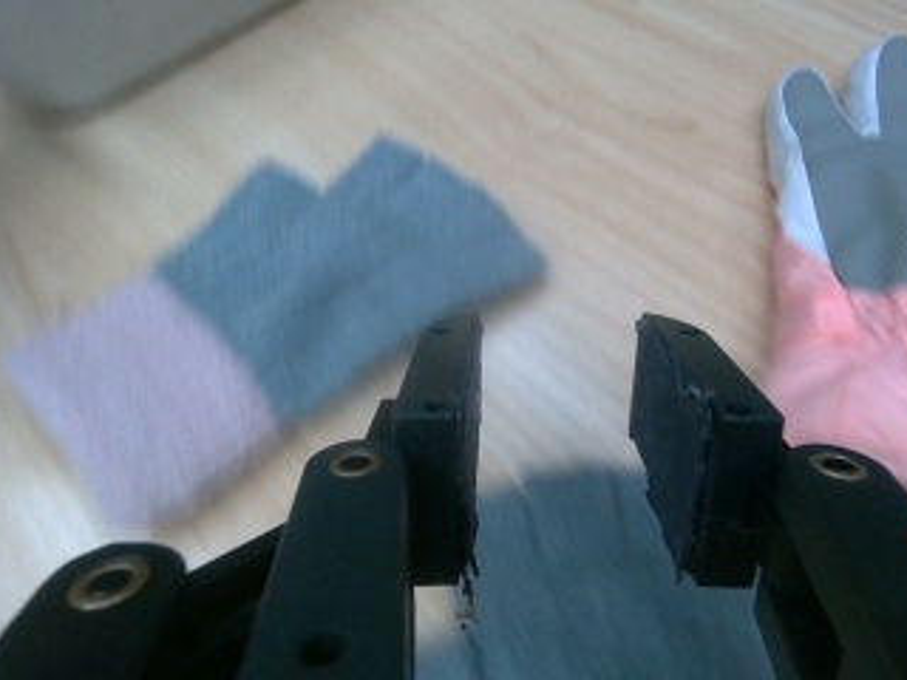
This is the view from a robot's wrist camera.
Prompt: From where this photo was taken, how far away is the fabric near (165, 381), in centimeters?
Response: 18.0 cm

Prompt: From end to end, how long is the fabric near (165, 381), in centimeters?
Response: 15.1 cm

